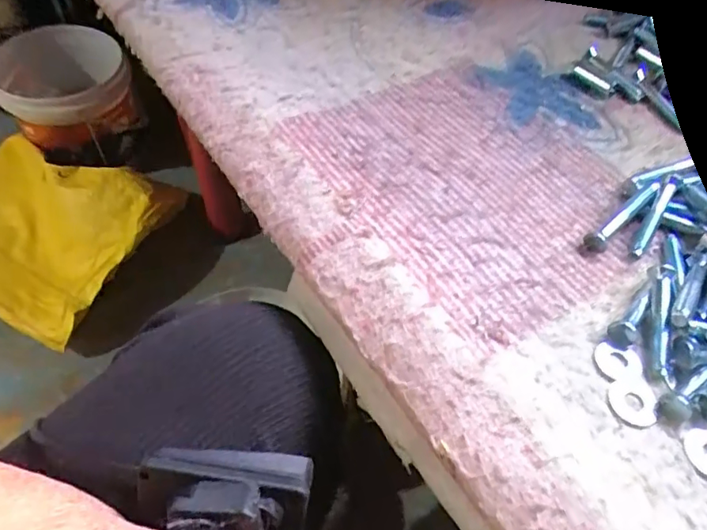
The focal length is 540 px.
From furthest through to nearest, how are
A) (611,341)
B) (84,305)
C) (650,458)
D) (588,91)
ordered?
(84,305) > (588,91) > (611,341) > (650,458)

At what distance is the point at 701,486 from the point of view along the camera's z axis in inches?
8.71

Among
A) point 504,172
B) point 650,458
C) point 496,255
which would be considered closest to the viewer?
point 650,458

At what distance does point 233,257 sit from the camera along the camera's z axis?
0.90m

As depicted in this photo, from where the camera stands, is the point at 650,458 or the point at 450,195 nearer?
the point at 650,458

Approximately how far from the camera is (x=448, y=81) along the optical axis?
1.204 feet

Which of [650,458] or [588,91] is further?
[588,91]

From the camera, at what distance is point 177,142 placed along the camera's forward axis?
31.98 inches

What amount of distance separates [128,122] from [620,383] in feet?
2.39

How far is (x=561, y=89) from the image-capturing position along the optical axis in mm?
372

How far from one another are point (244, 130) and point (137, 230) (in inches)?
19.40

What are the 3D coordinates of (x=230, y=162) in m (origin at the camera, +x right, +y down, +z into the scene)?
(-0.074, -0.062, 0.323)

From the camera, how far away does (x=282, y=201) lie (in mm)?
301

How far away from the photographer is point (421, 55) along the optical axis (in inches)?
14.64

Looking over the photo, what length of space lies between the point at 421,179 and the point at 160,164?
2.258 feet

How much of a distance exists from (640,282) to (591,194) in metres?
0.06

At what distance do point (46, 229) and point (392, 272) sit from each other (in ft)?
2.41

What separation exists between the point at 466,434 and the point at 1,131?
36.46 inches

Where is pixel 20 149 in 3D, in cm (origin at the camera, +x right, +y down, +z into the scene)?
(-52.0, -18.1, 83.7)

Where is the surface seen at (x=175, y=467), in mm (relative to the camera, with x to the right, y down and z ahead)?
(-74, 85, 225)

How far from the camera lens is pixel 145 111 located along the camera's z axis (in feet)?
2.36

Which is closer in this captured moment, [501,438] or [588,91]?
[501,438]

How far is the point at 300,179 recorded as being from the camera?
305 mm
